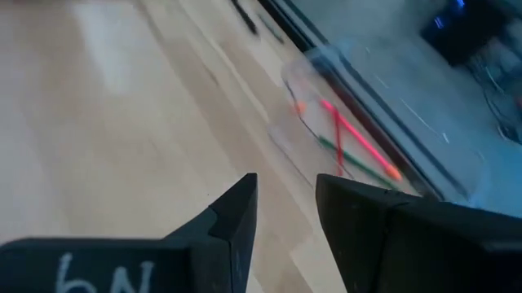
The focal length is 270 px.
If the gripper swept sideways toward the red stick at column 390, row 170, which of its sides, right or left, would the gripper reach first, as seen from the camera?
left

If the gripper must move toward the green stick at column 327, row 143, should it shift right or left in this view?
right

